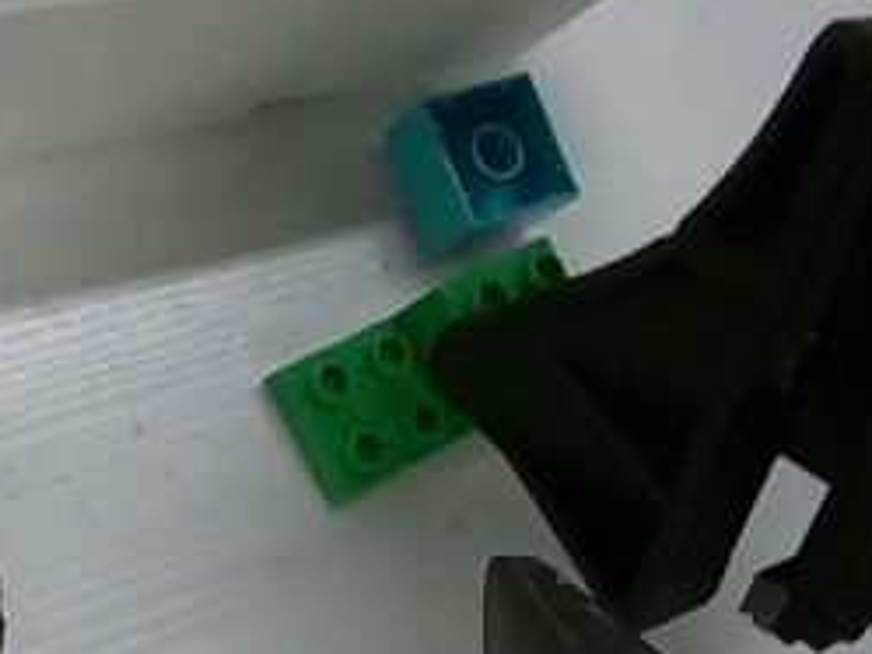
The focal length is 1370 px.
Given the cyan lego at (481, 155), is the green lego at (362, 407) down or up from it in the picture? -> Down
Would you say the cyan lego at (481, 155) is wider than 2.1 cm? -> Yes
